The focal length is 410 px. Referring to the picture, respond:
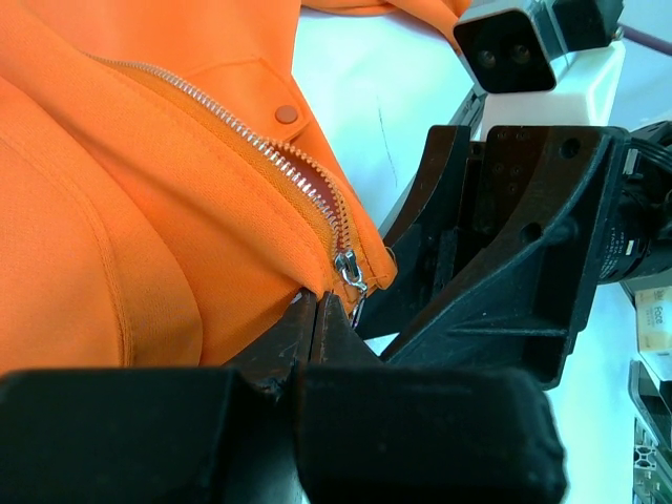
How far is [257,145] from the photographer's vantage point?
14.9 cm

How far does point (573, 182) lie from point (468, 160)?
2.54 inches

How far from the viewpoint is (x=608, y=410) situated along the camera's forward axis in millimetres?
584

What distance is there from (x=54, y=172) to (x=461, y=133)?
17.1 centimetres

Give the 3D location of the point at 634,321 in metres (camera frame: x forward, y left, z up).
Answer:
(0.747, -0.547, -0.121)

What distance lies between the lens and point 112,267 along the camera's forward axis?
0.151 metres

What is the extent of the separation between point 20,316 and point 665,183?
0.302 metres

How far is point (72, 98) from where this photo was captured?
142 millimetres

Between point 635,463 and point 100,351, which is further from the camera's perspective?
point 635,463

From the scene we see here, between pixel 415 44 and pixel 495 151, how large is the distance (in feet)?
1.213

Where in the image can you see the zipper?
(236,126)

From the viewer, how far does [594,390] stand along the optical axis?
1.876 ft

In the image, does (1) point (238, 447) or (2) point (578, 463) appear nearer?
(1) point (238, 447)

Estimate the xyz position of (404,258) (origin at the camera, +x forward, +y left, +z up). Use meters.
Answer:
(0.192, -0.032, -0.001)

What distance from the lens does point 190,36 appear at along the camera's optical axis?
0.940 ft

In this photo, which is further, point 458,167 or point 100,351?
point 458,167

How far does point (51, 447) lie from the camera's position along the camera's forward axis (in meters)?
0.031

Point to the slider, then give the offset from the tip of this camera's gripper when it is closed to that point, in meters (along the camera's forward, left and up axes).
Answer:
(347,268), offset (0.011, -0.010, 0.012)

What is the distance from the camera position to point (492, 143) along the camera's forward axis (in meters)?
0.193
